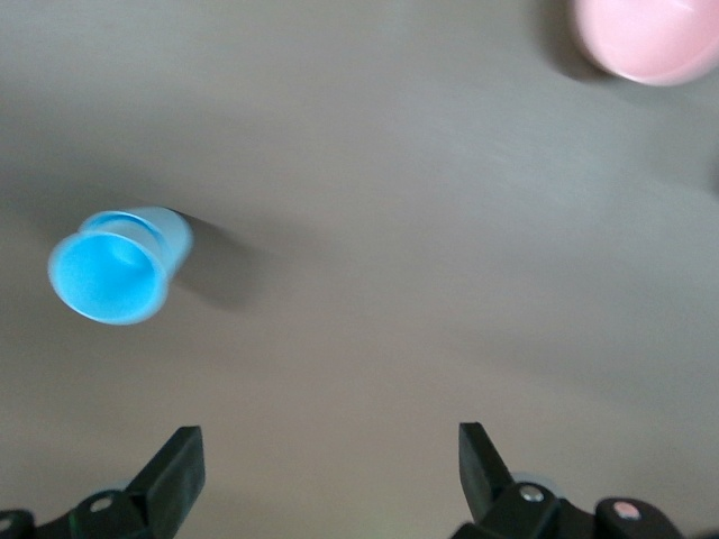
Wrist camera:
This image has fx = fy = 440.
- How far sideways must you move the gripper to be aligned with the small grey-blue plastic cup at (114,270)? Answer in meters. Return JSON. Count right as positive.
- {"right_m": -0.208}
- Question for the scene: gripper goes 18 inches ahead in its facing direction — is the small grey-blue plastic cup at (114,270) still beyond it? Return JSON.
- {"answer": false}
